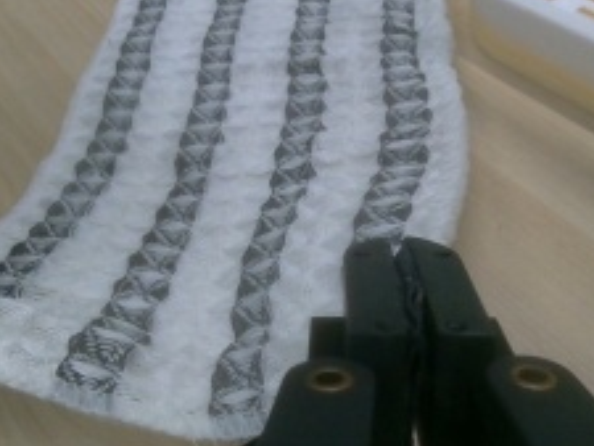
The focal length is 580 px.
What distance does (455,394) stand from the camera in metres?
0.071

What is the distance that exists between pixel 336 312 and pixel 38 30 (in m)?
0.194

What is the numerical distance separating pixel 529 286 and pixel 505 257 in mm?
10

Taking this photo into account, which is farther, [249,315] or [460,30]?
[460,30]

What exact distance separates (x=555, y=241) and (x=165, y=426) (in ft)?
0.370

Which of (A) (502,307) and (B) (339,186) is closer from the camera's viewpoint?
(A) (502,307)

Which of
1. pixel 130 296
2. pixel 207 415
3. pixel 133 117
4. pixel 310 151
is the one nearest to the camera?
pixel 207 415

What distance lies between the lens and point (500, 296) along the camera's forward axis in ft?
0.481

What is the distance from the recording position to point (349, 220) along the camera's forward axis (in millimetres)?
165

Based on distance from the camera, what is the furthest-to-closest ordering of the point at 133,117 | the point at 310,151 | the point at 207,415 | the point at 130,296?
the point at 133,117, the point at 310,151, the point at 130,296, the point at 207,415

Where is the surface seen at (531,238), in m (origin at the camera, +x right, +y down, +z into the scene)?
(0.066, 0.004, 0.155)

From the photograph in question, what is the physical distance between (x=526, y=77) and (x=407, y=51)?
0.042m

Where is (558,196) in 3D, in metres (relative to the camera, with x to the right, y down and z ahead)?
(0.076, -0.008, 0.162)

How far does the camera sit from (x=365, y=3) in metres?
0.225

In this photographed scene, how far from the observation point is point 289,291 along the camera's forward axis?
0.155 metres

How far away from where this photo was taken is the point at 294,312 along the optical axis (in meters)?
0.150

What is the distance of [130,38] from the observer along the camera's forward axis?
0.775 ft

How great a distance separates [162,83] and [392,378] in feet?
0.554

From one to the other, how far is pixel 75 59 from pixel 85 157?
0.208 ft

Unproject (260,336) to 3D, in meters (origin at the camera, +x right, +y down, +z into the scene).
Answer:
(-0.009, 0.029, 0.148)

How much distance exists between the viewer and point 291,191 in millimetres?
174

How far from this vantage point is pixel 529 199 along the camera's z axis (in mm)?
163

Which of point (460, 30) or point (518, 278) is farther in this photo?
point (460, 30)
